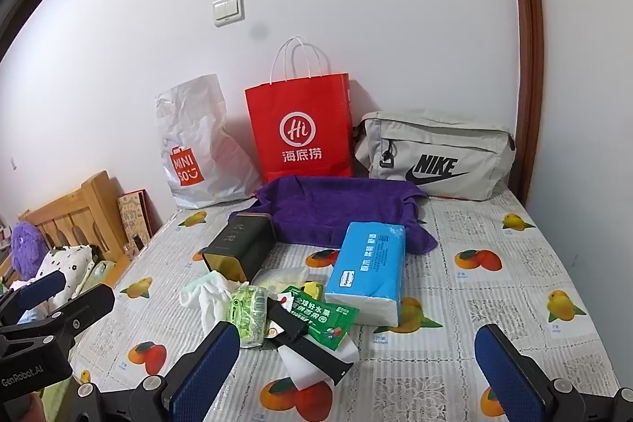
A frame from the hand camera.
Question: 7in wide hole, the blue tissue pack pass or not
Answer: Yep

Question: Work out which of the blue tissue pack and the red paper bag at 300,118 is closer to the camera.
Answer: blue tissue pack

